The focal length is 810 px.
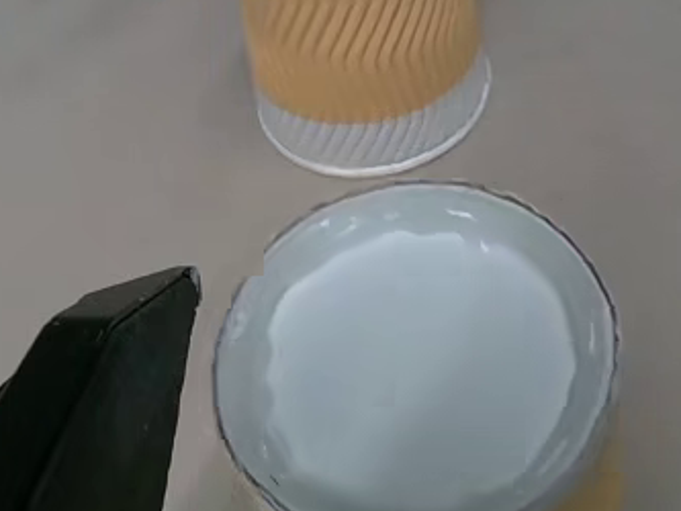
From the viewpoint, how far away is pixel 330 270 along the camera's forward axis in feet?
0.362

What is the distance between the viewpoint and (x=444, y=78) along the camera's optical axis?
20.8 centimetres

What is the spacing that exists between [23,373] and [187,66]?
0.201 meters

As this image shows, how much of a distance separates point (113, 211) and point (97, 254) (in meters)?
0.015

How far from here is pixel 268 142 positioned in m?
0.235

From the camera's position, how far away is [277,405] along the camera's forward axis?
0.330 feet

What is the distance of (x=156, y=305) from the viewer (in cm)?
9.9

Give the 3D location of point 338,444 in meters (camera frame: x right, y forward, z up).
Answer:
(0.000, 0.097, -0.023)

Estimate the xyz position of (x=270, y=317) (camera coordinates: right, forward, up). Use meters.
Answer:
(-0.009, 0.108, -0.008)

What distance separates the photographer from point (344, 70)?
0.195 metres

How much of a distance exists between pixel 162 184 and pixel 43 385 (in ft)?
0.547

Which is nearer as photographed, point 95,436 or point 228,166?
point 95,436

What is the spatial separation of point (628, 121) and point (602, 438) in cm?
14.5

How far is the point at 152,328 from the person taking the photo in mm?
96

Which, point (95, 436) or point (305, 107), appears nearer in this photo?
point (95, 436)

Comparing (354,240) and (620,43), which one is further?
(620,43)

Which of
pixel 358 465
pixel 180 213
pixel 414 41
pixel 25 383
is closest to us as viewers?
pixel 25 383

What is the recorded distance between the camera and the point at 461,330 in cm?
10.3

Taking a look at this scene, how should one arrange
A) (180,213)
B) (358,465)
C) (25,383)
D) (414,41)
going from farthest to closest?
1. (180,213)
2. (414,41)
3. (358,465)
4. (25,383)

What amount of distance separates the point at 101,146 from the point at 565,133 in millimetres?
136

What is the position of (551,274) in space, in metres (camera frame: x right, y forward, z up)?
(0.028, 0.105, -0.003)

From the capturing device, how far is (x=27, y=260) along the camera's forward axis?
0.225 m
